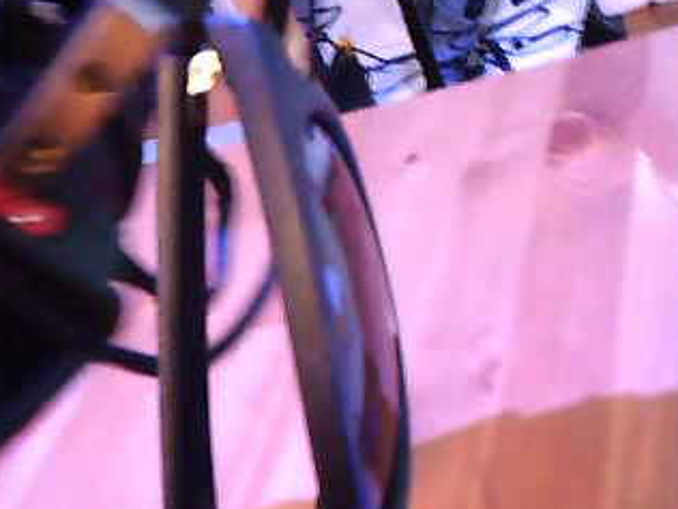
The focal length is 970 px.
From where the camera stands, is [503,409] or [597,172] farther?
[597,172]

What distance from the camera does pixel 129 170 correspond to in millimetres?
230

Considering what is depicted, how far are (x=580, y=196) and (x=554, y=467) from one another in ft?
0.526

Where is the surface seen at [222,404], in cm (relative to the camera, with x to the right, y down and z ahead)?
(-5.5, 7.0, 45.0)

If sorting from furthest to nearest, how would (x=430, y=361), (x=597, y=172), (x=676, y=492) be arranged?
(x=597, y=172)
(x=430, y=361)
(x=676, y=492)

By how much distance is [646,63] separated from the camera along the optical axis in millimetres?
520

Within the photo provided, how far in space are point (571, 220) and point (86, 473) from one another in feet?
0.836

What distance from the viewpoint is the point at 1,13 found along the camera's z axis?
0.218 m

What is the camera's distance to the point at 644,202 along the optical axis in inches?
16.94

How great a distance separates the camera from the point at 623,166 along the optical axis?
45.8 cm

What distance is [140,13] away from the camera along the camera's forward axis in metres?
0.155

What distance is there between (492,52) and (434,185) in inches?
34.63

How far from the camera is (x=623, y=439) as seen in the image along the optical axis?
1.094 feet

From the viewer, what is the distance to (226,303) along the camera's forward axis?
20.36 inches

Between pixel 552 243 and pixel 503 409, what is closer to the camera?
pixel 503 409

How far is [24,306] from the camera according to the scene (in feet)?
0.575

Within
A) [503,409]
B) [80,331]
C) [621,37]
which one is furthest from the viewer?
[621,37]

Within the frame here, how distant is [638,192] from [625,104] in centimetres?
7.7

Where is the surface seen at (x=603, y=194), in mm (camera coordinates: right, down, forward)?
(121, -27, 449)

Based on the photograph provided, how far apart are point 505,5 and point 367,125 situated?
91.1 cm

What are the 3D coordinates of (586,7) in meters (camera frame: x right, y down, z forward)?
(0.330, -0.326, 1.329)

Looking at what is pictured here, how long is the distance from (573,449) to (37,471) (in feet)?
0.888

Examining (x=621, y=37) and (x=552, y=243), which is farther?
(x=621, y=37)
